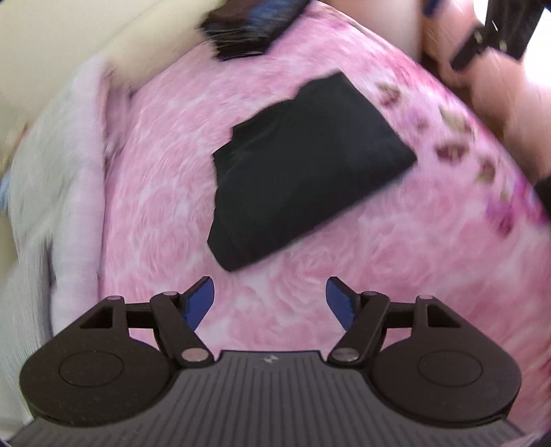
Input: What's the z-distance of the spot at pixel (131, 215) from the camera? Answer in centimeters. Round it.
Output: 51 cm
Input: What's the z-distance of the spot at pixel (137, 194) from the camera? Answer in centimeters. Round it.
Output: 53 cm
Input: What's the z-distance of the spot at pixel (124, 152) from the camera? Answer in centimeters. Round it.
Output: 66 cm
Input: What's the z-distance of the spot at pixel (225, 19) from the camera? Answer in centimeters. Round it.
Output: 52 cm
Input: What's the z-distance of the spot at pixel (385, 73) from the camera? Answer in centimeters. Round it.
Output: 36 cm
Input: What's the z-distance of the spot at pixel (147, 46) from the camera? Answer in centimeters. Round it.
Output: 73 cm
